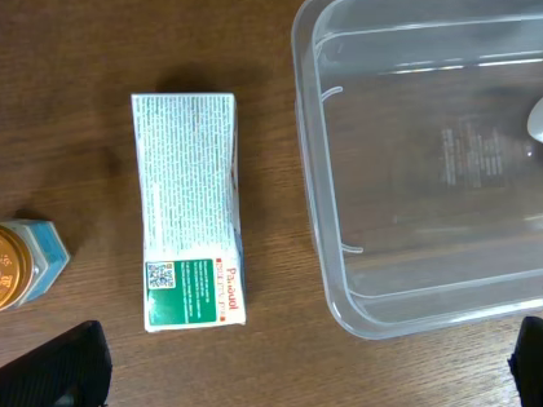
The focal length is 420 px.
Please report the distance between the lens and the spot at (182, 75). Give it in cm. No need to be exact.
25 centimeters.
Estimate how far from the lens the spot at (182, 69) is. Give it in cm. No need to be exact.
25 centimeters.
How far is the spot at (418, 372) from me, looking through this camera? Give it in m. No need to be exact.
0.26 meters.
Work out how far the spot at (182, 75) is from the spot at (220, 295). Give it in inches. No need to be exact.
5 inches.
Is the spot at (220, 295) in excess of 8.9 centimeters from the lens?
Yes.
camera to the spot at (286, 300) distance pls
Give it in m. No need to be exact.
0.25 meters.
